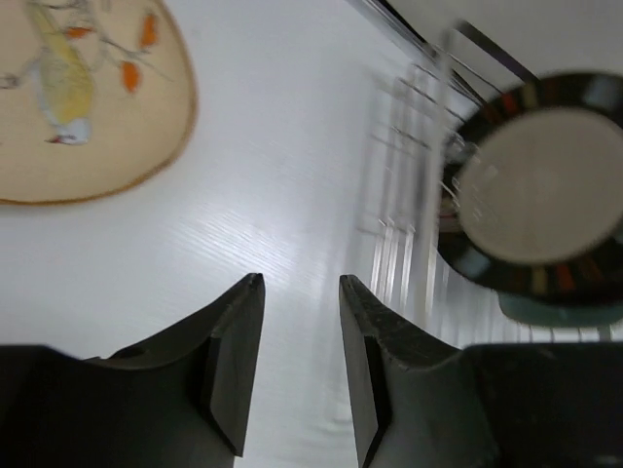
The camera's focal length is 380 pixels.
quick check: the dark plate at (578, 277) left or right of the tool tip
Right.
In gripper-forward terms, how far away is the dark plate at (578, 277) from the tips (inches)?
Roughly 3.5 inches.
